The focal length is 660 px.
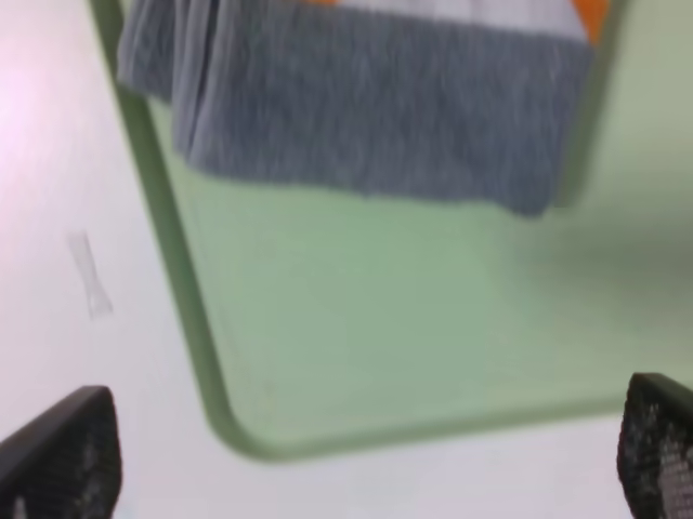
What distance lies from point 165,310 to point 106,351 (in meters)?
0.035

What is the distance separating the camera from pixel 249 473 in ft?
1.076

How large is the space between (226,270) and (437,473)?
5.71 inches

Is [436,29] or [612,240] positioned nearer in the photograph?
[436,29]

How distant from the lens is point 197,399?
0.315m

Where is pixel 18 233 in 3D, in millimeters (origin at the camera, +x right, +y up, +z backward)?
(-144, 12, -291)

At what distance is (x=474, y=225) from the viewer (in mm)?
291

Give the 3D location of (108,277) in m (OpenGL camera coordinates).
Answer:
(-0.108, -0.007, -0.297)

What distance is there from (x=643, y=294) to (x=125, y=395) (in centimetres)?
24.4

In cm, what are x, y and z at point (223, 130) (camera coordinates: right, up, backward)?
(-4.4, 4.6, -23.2)

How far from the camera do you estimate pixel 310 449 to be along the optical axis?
324 millimetres

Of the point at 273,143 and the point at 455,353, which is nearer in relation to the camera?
the point at 273,143

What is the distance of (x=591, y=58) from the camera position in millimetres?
239

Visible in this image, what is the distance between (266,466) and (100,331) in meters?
0.103

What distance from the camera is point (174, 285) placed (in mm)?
296

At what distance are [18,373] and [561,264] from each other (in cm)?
25.4

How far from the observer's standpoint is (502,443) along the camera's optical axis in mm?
324

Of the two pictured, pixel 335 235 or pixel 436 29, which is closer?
pixel 436 29

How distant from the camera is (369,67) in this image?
230mm

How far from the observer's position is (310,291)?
0.983ft

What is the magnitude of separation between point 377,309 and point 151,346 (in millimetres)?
106
